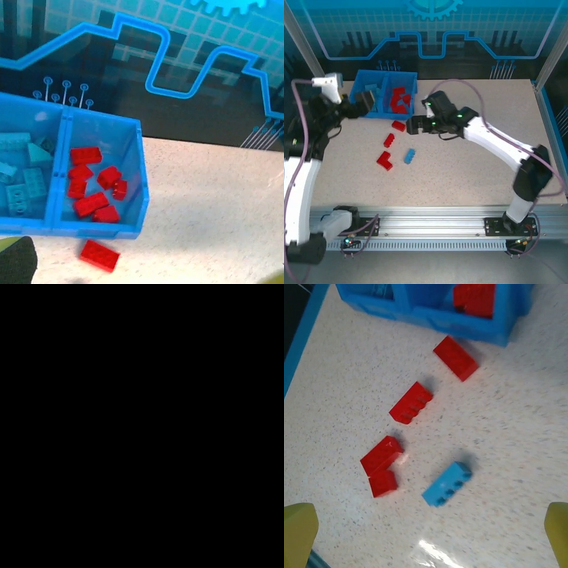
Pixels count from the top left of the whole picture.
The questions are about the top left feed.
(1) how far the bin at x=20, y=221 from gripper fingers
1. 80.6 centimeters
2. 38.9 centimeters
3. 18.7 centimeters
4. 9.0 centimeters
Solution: 2
